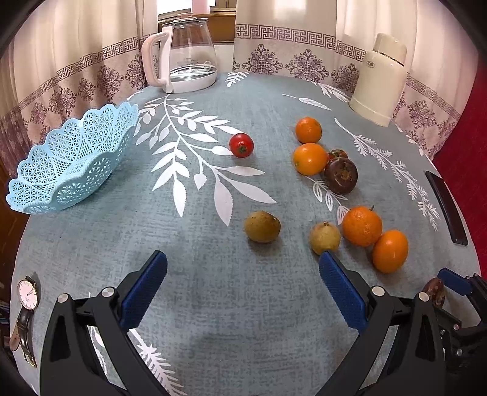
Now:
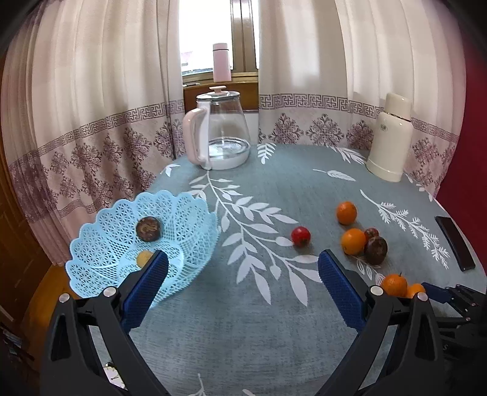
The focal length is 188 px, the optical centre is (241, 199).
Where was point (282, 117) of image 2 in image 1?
[259, 48]
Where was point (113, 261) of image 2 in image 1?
[54, 178]
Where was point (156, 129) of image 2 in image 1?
[128, 63]
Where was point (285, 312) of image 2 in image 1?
[196, 228]
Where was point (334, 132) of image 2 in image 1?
[318, 69]
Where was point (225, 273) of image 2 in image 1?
[145, 180]
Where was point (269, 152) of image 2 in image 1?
[239, 78]
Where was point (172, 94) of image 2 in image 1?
[146, 29]
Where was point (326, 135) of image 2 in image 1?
[308, 71]
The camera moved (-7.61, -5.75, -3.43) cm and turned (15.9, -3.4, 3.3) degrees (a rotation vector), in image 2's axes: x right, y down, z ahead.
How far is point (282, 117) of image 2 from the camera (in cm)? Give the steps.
In image 1: (259, 48)
Lens distortion: too large to triangulate
Estimated depth ≈ 59.4 cm
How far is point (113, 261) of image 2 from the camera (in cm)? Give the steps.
In image 1: (54, 178)
Lens distortion: too large to triangulate
Estimated depth ≈ 21.8 cm
